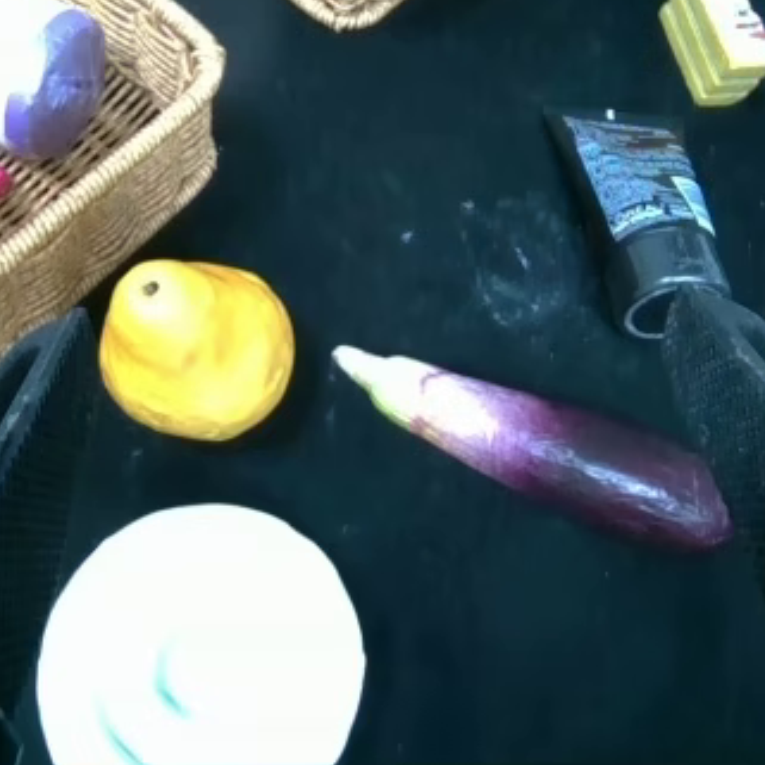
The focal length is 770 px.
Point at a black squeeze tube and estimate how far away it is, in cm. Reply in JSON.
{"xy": [623, 148], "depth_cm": 37.1}
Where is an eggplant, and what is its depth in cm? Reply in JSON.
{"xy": [601, 470], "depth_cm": 29.4}
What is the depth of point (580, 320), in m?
0.357
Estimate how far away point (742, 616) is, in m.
0.317
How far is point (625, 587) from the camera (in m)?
0.314
